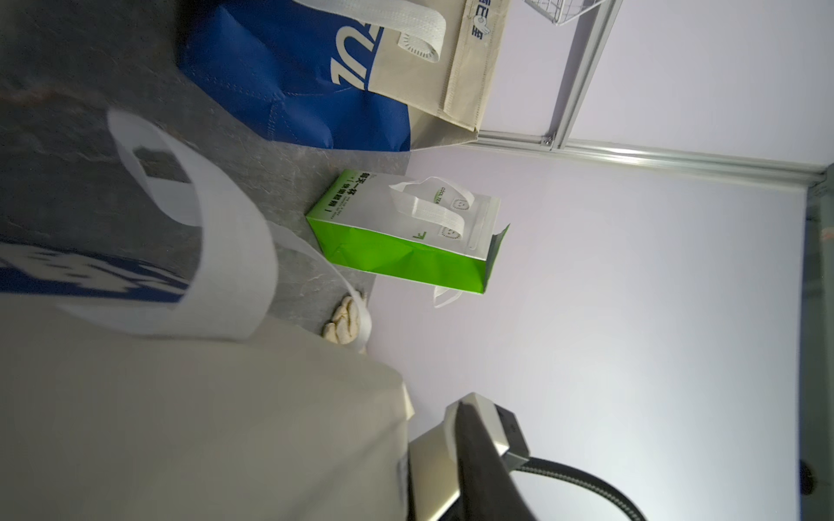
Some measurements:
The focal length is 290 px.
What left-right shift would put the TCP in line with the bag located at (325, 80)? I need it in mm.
left by 71 millimeters
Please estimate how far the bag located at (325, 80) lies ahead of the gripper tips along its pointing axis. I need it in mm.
191 millimeters
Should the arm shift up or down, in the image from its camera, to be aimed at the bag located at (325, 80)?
up
